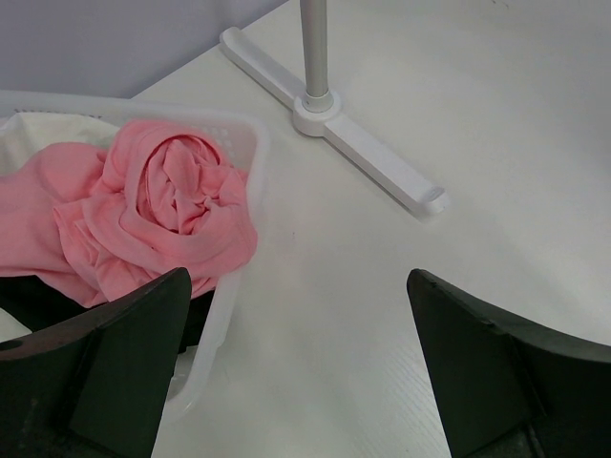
From where the picture was taken, the surface at [315, 132] is about 42.9 centimeters away.
From the lens, the surface at [370, 133] is about 43.6 centimeters away.
Measured from the camera, the surface at [186, 196] is 30.0 centimeters away.
Looking through the camera, the surface at [188, 438] is about 33.4 centimeters away.
The estimated depth of the surface at [115, 205] from the camera is 28.6 centimeters.
Seen from the camera, of the surface at [156, 58] and the surface at [240, 213] the further one is the surface at [156, 58].
distance from the surface at [240, 213] to the surface at [188, 438] is roughly 22.0 centimeters
